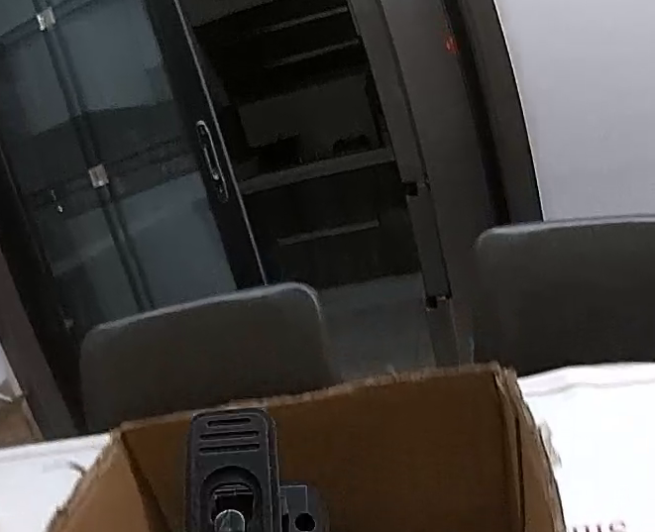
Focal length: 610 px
Q1. Estimate depth: the surface at <128, 308>. Round it. Use a full sentence.
A1. From the viewpoint of this photo, the surface at <128, 308> is 1.7 metres away.

Q2. Going by depth from the camera, is the surface at <142, 393> the nearer one relative to the surface at <371, 125>?
A2. Yes

Q3. How far from the surface at <227, 400> is the surface at <641, 246>? Round it. Use a full sentence.
A3. The segment joining the surface at <641, 246> and the surface at <227, 400> has a length of 0.6 metres.

Q4. i need the depth for the surface at <561, 216>
Round it. Use a full sentence.
A4. The camera is separated from the surface at <561, 216> by 1.3 metres.

Q5. Is the surface at <227, 400> less than 2 metres from the camera?
A5. Yes

Q6. How distant is the surface at <561, 216> from the surface at <371, 125>? Round it. Use a full sentence.
A6. The distance from the surface at <371, 125> to the surface at <561, 216> is 2.2 metres.

Q7. What's the distance from my viewpoint to the surface at <598, 163>? Round it. Use a full sentence.
A7. The range from the camera to the surface at <598, 163> is 1.3 metres.

